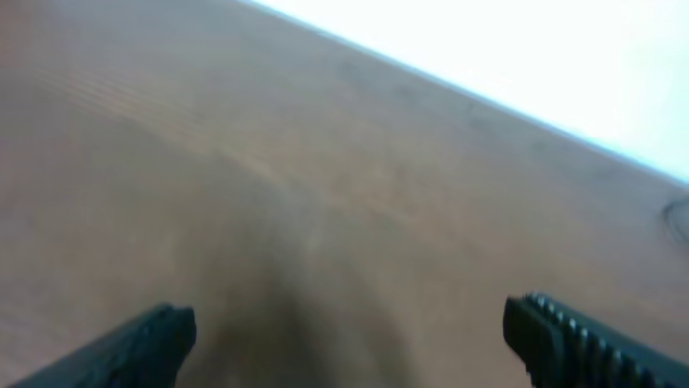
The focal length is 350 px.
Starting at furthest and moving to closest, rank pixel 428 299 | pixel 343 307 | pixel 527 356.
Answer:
pixel 428 299
pixel 343 307
pixel 527 356

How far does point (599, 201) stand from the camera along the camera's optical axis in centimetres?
45.0

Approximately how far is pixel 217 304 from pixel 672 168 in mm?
764

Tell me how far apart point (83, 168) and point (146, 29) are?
0.222 m

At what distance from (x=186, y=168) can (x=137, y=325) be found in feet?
0.682

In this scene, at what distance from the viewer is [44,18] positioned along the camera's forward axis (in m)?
0.336

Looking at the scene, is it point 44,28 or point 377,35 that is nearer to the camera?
point 44,28

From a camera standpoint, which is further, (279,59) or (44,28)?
(279,59)

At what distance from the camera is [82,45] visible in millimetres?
325

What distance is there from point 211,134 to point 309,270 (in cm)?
14.9

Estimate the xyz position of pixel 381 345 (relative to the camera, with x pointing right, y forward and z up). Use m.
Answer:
(0.023, 0.217, -0.094)

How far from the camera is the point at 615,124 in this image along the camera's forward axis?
0.566m

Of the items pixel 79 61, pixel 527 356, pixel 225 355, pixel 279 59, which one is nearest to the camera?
pixel 527 356

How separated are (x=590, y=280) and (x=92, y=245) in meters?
0.404

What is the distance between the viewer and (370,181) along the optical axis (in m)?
0.325

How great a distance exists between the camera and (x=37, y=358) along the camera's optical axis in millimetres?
159

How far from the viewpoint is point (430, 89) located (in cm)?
52.0

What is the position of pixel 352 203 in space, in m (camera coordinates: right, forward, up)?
(0.007, 0.297, -0.008)

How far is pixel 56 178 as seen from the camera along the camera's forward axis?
224 millimetres

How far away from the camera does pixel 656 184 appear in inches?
22.10

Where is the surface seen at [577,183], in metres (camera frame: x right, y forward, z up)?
(0.313, 0.466, 0.015)

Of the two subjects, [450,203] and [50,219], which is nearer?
[50,219]
